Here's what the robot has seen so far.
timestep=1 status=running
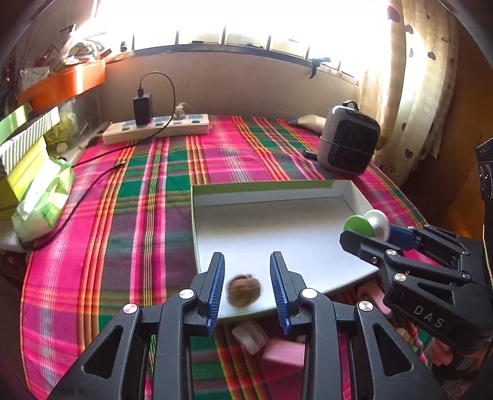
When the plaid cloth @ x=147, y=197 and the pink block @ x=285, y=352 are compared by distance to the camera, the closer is the pink block.
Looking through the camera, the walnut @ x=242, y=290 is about 5.4 inches away.
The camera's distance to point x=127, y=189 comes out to 9.3 inches.
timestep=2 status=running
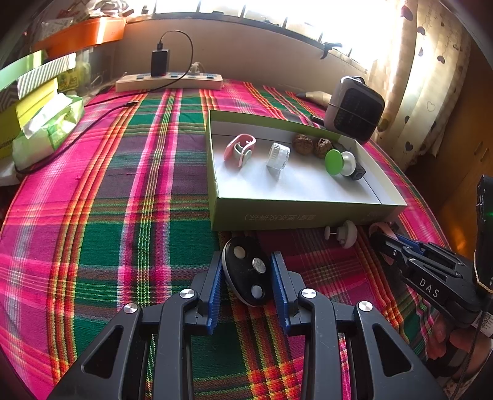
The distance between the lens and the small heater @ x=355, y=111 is 11.4 inches.
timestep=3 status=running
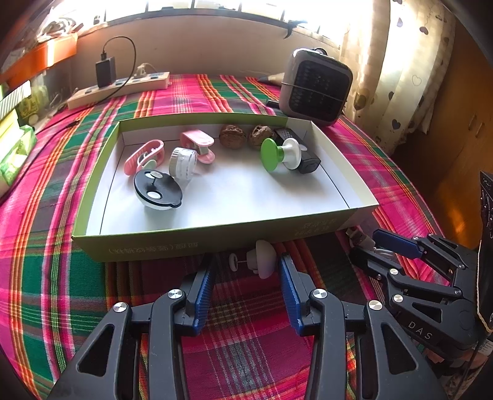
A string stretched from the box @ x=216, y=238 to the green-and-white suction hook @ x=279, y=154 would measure 4.3 inches.
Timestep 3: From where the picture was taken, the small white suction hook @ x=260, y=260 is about 4.4 inches away.
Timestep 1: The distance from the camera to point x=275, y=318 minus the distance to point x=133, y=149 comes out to -6.7 inches.
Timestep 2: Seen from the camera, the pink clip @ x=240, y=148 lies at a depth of 7.7 inches.
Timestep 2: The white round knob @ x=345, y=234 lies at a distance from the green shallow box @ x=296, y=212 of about 2.2 inches.
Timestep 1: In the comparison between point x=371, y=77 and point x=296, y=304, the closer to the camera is point x=296, y=304.
